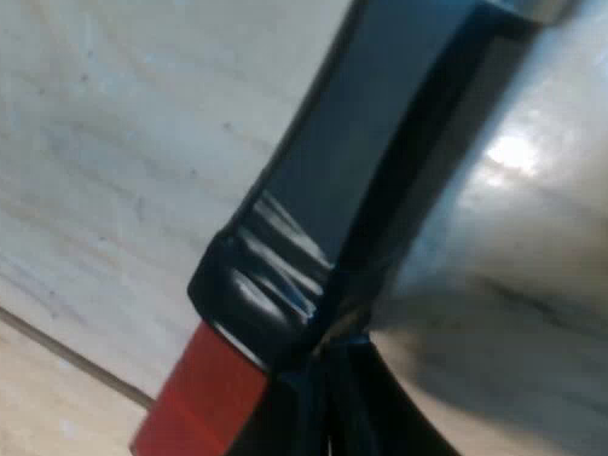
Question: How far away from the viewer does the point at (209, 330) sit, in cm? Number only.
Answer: 12.8

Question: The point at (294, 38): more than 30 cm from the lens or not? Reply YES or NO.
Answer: NO

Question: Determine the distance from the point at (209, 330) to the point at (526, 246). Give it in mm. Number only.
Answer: 55

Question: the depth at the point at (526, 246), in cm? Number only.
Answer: 11.0

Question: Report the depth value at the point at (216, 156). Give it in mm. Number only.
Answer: 135

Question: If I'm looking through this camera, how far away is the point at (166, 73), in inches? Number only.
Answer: 5.4

